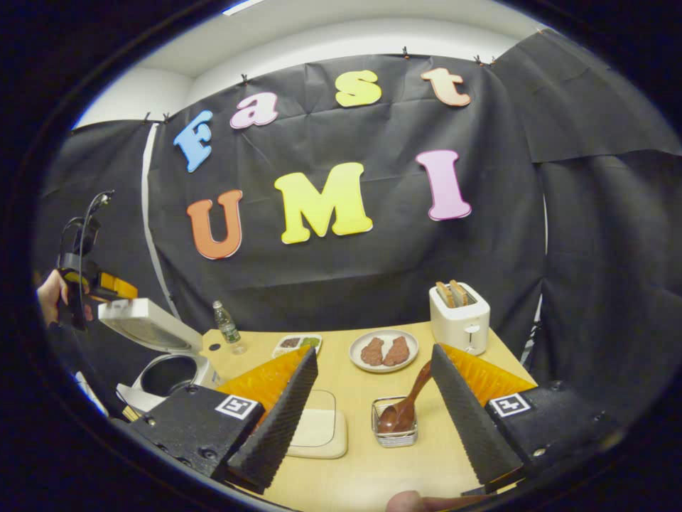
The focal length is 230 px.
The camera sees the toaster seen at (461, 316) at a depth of 43.9 cm.
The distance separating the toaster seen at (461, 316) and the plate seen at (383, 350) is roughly 27.3 cm.
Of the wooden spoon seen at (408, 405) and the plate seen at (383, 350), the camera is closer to the wooden spoon.
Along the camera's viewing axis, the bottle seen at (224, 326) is 67.6 cm out.
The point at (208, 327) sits 94.4 cm from the camera.
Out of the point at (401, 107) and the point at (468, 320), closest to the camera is the point at (468, 320).
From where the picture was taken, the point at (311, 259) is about 88.3 cm away.
